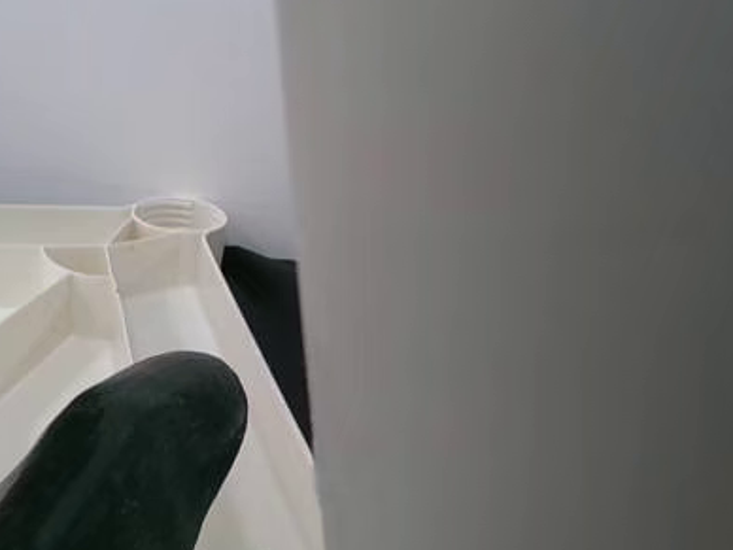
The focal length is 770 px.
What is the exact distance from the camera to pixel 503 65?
45 millimetres

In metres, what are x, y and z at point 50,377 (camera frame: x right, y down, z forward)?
(-0.142, 0.046, 0.351)

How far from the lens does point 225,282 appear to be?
420 mm

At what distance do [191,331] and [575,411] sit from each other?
36.1 centimetres

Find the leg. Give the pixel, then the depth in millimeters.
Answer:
(620,320), 49 millimeters

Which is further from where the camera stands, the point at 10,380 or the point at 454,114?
the point at 10,380

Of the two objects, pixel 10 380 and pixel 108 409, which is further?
pixel 10 380

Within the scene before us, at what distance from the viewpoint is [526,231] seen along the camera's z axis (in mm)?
49

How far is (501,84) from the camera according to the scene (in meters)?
0.045

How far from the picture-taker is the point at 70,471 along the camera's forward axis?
6.6 centimetres

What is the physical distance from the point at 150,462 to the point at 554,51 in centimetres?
5.2

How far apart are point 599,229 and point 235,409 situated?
0.182 feet

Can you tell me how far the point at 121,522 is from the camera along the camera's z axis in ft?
0.219

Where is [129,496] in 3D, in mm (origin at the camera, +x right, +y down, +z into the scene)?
(-21, 20, 68)

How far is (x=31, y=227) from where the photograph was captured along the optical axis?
1.432 feet

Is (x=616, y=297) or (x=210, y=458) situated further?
(x=210, y=458)

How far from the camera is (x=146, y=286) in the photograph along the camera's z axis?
42.5 centimetres
